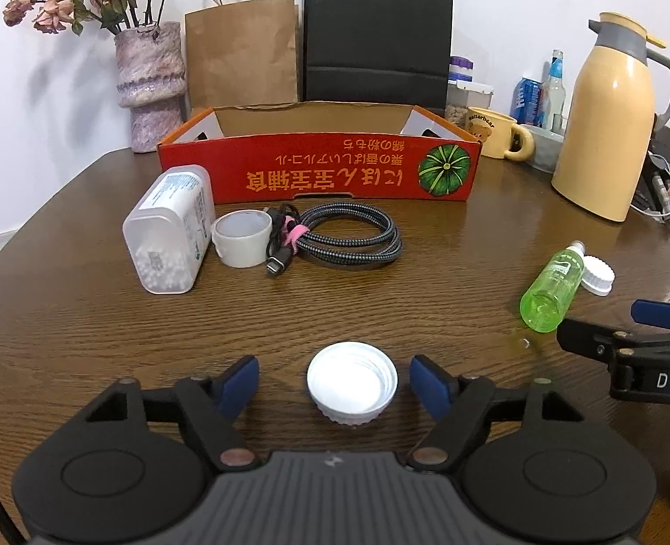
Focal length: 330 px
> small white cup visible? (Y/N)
Y
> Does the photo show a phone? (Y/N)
N
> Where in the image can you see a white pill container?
(168, 230)
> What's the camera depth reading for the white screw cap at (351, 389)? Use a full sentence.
Looking through the camera, the white screw cap at (351, 389) is about 5.5in away.
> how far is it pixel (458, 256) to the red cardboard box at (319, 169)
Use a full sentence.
In the real scene, pixel (458, 256) and the red cardboard box at (319, 169) are separated by 5.9in, point to point.
